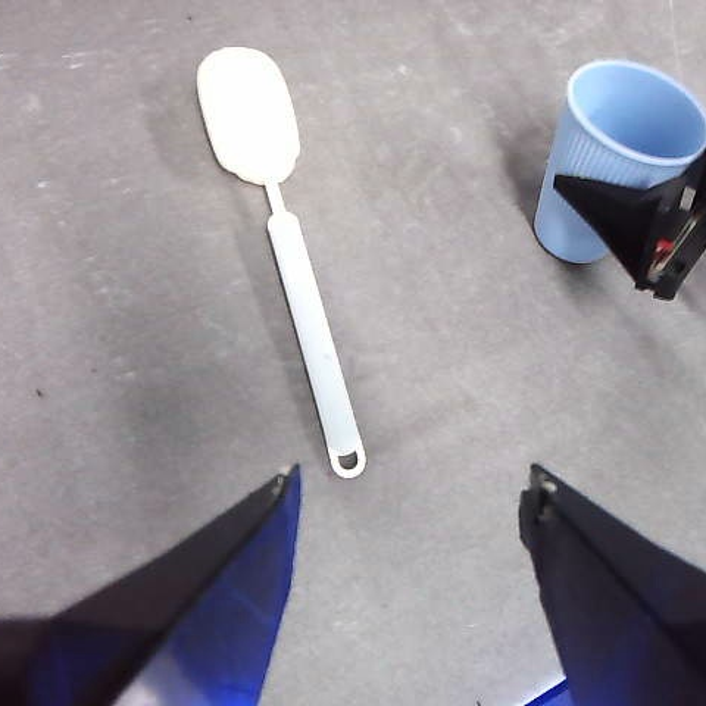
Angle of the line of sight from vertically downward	26 degrees
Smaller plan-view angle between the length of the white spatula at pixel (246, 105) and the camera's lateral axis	72 degrees
